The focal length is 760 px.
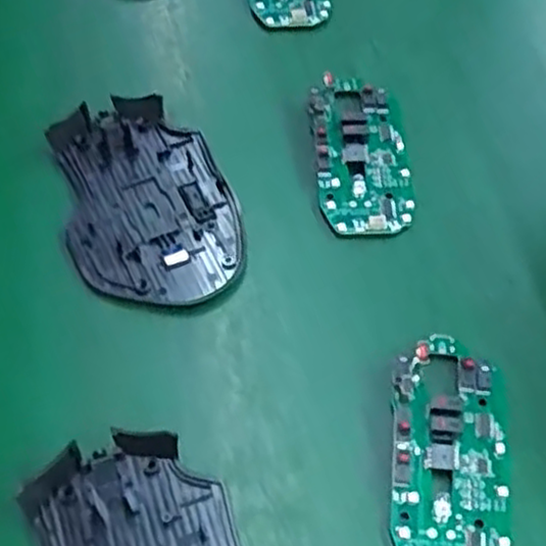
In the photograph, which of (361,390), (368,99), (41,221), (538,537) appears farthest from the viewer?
(368,99)

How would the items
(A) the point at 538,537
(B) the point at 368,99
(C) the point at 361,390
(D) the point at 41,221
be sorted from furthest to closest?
1. (B) the point at 368,99
2. (D) the point at 41,221
3. (C) the point at 361,390
4. (A) the point at 538,537

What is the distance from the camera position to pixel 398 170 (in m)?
0.367

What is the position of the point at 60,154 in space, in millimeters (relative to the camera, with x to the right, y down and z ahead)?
(-96, -53, 359)

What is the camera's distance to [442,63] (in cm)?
42.3

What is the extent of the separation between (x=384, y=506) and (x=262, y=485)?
47mm

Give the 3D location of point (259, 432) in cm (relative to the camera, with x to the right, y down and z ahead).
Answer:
(-0.5, 6.3, 29.9)

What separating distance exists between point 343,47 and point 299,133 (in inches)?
2.89

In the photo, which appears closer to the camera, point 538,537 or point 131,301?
point 538,537

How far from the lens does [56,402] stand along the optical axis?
0.308m

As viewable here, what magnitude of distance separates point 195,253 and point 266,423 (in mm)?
86

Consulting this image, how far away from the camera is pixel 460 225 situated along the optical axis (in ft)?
1.170

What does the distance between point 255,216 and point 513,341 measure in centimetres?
13.0

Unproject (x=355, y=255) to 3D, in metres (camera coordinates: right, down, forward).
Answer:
(0.038, -0.008, 0.347)

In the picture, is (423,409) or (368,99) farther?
(368,99)

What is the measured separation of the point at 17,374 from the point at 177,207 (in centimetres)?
10.1

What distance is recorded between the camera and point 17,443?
0.961ft

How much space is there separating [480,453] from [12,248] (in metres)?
0.218

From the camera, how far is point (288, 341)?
0.323 m

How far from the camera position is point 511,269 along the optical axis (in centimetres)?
34.5

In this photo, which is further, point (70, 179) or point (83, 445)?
point (70, 179)

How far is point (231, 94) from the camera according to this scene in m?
0.402

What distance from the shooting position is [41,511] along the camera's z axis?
274 millimetres
